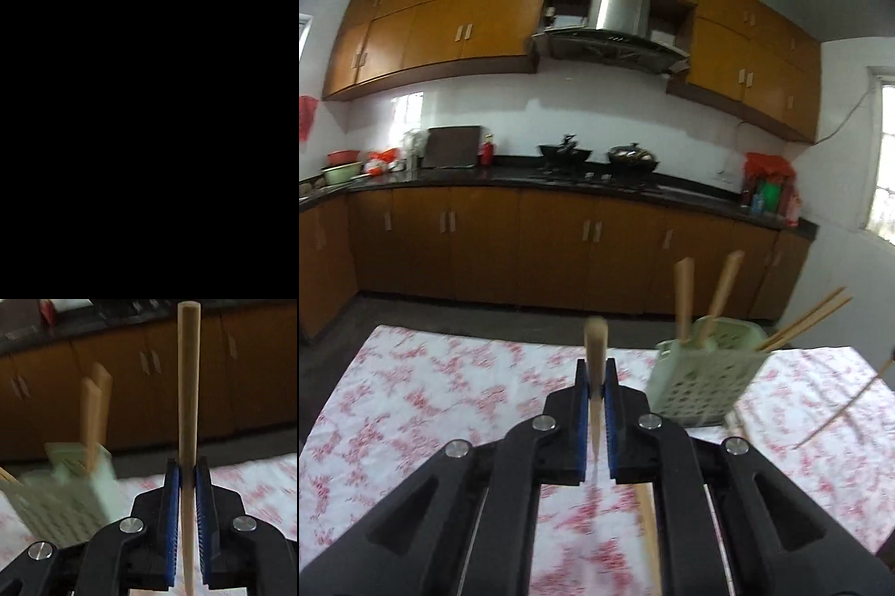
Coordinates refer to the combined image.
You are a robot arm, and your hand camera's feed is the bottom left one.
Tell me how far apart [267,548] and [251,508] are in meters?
0.347

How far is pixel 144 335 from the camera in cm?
135.1

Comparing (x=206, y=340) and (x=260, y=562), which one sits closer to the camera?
(x=260, y=562)

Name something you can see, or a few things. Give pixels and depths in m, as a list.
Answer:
- holder (66, 494): 0.294 m

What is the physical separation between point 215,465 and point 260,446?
28.5 centimetres

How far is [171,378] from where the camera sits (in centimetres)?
145.1

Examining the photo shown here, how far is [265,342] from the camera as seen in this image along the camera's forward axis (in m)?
1.303

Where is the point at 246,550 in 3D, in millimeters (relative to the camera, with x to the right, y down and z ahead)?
(25, 29, 74)

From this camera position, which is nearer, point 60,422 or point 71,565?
point 71,565

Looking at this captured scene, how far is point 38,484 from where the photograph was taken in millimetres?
292

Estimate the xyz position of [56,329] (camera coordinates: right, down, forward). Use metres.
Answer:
(-0.568, -0.677, 1.610)

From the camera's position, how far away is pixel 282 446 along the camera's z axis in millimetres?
1463

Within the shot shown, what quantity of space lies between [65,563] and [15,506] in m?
0.288

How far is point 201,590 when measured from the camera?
11.95 inches

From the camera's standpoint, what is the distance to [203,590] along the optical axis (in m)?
0.303

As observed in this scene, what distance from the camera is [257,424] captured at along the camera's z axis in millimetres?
1552

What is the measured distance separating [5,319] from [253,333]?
171.2cm

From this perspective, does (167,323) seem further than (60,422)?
No
